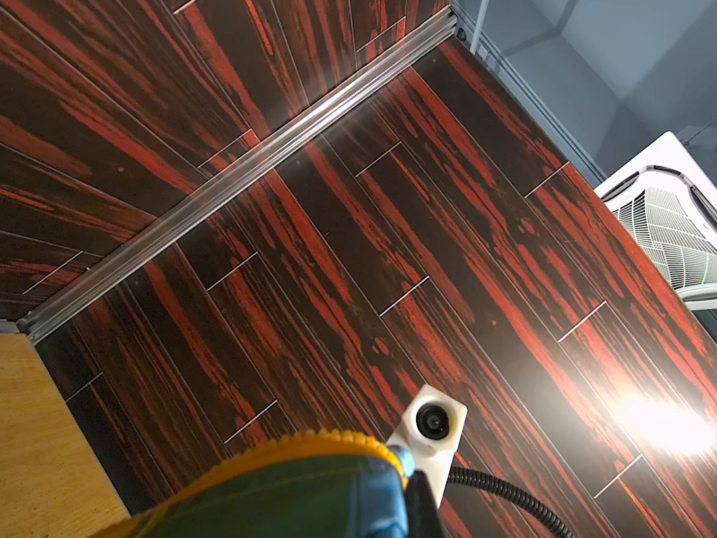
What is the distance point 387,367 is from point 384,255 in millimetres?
187

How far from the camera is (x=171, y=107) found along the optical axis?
522mm

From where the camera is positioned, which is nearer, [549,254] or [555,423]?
[555,423]

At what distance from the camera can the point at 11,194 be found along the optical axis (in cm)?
48.6

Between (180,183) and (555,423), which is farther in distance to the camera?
(180,183)

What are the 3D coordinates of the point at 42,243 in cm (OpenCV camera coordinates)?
(-45.3, -3.2, 57.5)

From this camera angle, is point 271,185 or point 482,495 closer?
point 482,495

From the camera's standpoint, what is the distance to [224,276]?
68.0 cm

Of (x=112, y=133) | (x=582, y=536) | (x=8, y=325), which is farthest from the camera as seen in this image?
(x=8, y=325)

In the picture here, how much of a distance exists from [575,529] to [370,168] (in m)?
0.686

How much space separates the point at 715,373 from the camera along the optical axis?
55.0 centimetres

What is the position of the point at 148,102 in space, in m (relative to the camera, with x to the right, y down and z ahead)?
(-0.261, -0.194, 0.495)

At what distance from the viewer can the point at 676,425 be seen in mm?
544

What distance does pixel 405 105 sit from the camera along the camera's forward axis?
704 millimetres

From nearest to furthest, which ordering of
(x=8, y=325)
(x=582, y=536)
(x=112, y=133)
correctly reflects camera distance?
(x=112, y=133) < (x=582, y=536) < (x=8, y=325)

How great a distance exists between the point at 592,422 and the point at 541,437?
0.302ft

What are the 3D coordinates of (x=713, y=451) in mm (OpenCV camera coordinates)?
(609, 293, 532)

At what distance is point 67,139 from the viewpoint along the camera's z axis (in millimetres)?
471

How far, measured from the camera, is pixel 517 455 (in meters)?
0.564

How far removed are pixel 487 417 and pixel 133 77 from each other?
665 millimetres

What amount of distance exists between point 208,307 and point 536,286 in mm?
590

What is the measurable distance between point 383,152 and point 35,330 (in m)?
0.677

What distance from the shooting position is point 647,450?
21.39 inches
